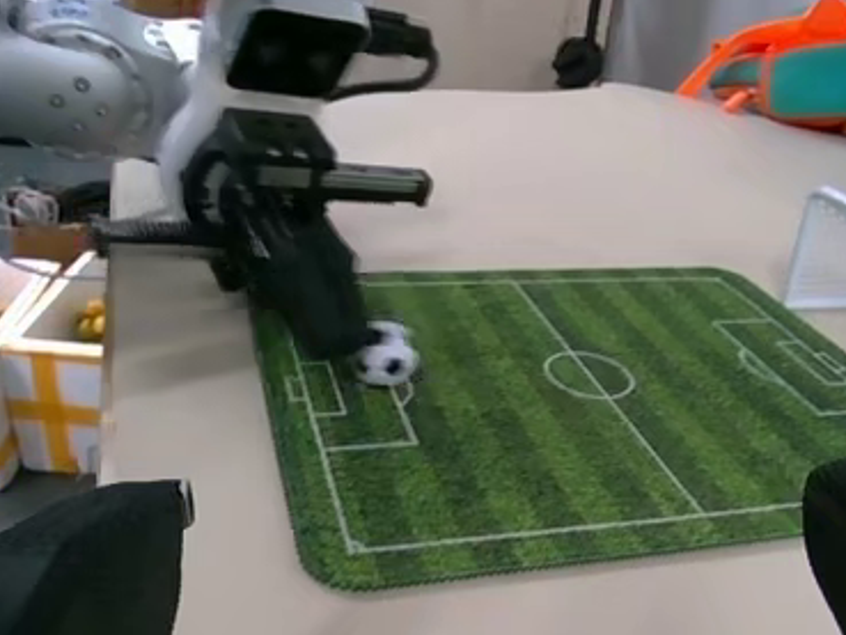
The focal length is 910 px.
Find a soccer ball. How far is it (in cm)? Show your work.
Position in the image: (388, 363)
Opposite edges: (358, 354), (416, 354)
Size in pixels = 416 - 358 = 58 px
Physical size ~ 2.0 cm
Distance = focal length * physical size / size in pixels = 910 * 2.0 / 58 = 31.4 cm
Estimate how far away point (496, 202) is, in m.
0.503
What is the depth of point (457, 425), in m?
0.298
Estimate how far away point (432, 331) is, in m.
0.357
